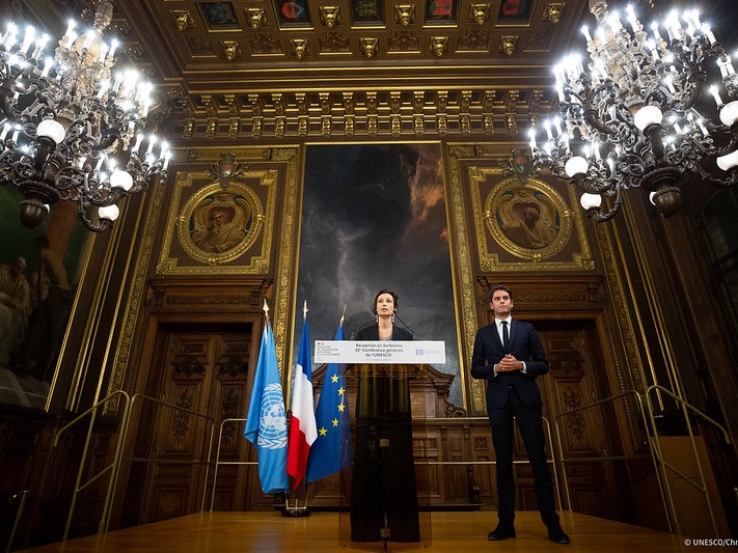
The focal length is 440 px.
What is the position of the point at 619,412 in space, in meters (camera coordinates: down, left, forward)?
(2.00, -3.67, 6.48)

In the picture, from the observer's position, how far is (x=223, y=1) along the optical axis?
24.5ft

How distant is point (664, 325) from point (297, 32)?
7.66m

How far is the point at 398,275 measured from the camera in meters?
7.40

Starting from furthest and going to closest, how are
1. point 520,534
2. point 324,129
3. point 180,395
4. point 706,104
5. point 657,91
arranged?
point 324,129
point 180,395
point 706,104
point 657,91
point 520,534

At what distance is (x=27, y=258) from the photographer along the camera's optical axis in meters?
5.60

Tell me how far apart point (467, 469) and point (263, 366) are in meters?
3.17

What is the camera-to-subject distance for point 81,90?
14.4 feet

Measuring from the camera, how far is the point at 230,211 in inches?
317

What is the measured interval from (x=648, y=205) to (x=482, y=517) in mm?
5463

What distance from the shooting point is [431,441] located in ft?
20.5

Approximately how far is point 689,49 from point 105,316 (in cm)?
807

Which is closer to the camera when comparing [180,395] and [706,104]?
[706,104]

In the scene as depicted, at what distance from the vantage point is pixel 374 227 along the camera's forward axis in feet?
25.5

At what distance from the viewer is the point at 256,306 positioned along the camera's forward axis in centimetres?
721

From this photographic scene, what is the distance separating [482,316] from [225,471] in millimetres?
4654

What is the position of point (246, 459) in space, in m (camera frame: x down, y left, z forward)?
(2.66, 1.79, 6.44)

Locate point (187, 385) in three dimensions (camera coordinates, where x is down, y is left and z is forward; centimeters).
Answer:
(179, 298, 725)

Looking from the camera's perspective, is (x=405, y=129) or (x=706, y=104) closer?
(x=706, y=104)

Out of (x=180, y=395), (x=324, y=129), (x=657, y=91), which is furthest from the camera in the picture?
(x=324, y=129)

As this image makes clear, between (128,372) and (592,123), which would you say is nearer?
(592,123)

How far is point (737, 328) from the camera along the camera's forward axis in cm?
554

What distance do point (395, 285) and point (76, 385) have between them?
16.1 ft
